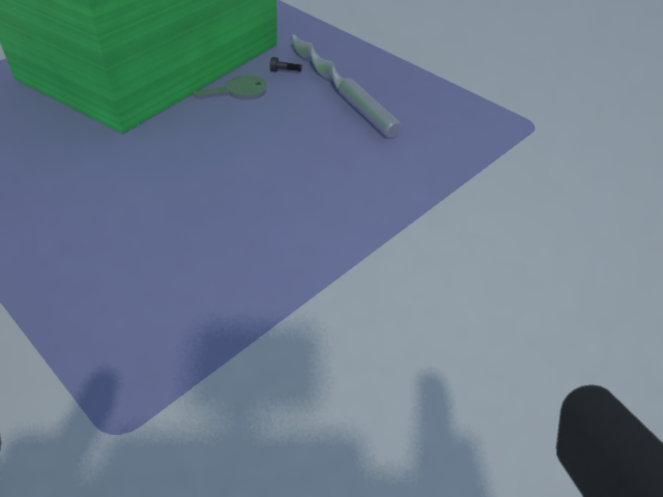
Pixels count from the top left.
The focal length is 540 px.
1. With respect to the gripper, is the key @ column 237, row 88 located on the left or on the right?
Going by the photo, left.
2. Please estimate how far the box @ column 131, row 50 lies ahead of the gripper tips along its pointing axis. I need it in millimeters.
Close to 211 mm.
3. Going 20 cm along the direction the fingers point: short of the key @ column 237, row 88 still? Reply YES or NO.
YES
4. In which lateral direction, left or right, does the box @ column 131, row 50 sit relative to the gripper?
I'm going with left.
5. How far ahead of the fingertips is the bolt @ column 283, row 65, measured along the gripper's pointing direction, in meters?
I'd say 0.290 m.
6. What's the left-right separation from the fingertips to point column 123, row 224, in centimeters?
My estimate is 9.1 cm to the left.
